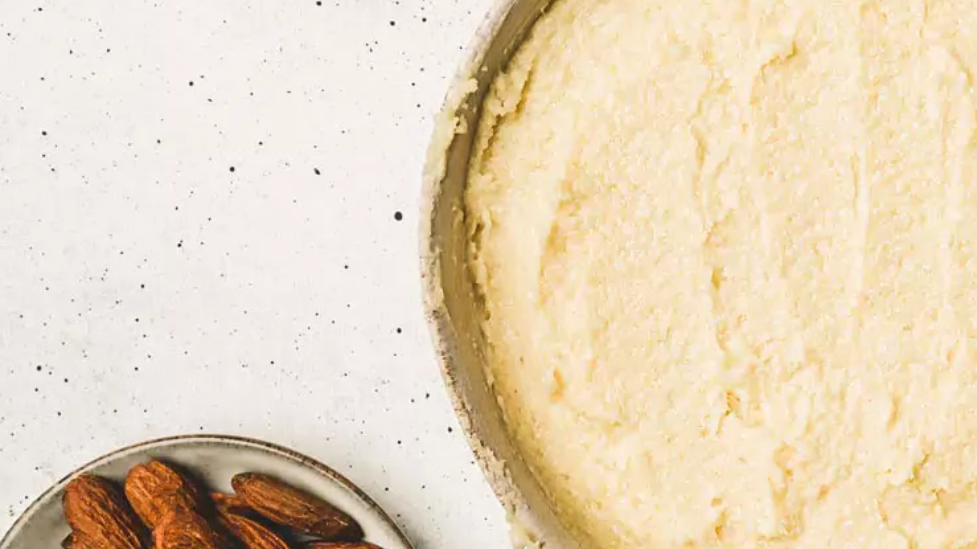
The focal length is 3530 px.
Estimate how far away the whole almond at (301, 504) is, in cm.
63.9
